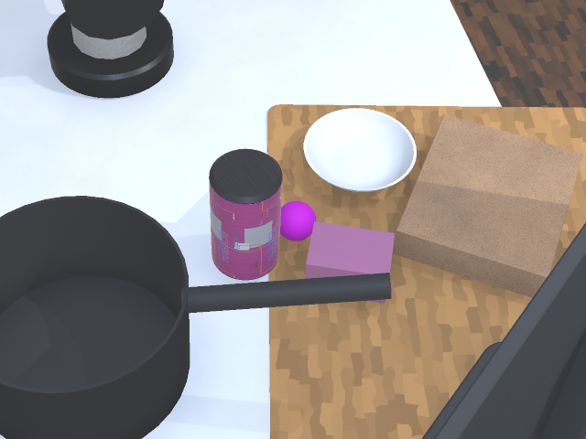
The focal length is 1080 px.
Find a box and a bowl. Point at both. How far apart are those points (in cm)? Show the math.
Box: pixel (488, 206), depth ≈ 106.6 cm
Bowl: pixel (360, 149), depth ≈ 115.5 cm
Difference in the image plane ≈ 13.5 cm
Depth difference = 115.5 − 106.6 = 8.9 cm
Straight-line distance = √(difference in the image plane² + depth difference²) = √(13.5² + 8.9²) = 16.2 cm
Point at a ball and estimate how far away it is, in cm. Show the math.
Location: (297, 220)
Opposite edges: (298, 201), (298, 240)
Size in pixels = 240 − 201 = 39 px
Real size ≈ 3.8 cm
Distance from the camera = focal length × real size ÷ size in pixels = 1080 × 3.8 ÷ 39 = 105.2 cm
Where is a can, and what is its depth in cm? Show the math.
Location: (245, 213)
Opposite edges: (211, 214), (280, 214)
Size in pixels = 280 − 211 = 69 px
Real size ≈ 6.3 cm
Distance from the camera = focal length × real size ÷ size in pixels = 1080 × 6.3 ÷ 69 = 98.6 cm
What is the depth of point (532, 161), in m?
1.106
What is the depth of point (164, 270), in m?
0.979
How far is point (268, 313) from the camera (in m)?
1.024
